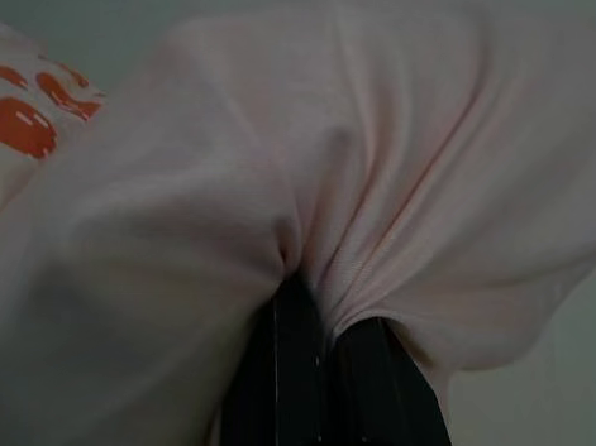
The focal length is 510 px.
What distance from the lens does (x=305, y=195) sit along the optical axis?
0.091 m

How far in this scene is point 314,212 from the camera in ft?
0.295

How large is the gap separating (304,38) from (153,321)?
68 millimetres

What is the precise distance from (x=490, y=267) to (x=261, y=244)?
0.155 ft

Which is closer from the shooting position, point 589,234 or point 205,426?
point 205,426

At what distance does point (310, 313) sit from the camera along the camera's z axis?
8.2 centimetres

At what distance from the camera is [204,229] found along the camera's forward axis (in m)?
0.082

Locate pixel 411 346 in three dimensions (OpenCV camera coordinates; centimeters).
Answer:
(1.9, 2.1, 8.9)

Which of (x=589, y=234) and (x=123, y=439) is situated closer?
(x=123, y=439)

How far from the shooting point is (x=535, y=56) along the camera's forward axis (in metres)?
0.128

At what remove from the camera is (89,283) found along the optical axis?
3.05 inches

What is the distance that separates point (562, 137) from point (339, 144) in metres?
0.057

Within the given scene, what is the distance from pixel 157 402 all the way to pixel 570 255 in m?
0.089

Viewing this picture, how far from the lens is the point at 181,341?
79 millimetres

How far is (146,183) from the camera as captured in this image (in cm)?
8.2

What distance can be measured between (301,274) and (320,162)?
22 millimetres

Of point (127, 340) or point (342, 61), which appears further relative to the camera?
point (342, 61)

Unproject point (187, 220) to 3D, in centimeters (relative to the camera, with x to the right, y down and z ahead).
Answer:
(-1.8, 0.0, 8.2)

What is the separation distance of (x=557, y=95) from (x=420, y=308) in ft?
0.234

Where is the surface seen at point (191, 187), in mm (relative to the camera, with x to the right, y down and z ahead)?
(-18, -6, 84)

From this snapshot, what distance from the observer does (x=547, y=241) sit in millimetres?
110
